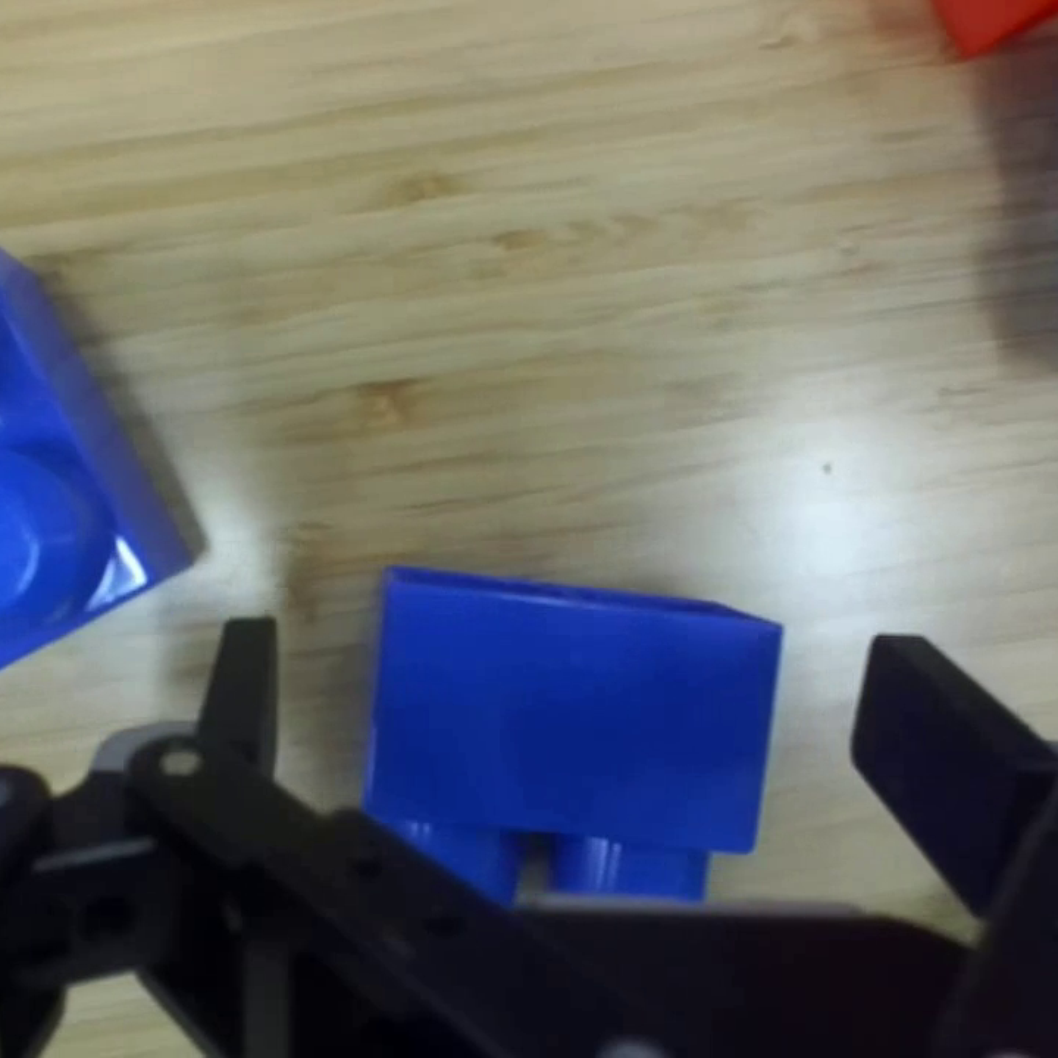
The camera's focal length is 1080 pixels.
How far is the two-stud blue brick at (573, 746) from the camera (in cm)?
16.7
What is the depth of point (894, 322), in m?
0.20
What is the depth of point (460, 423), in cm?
19.8
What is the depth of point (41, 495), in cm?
14.4
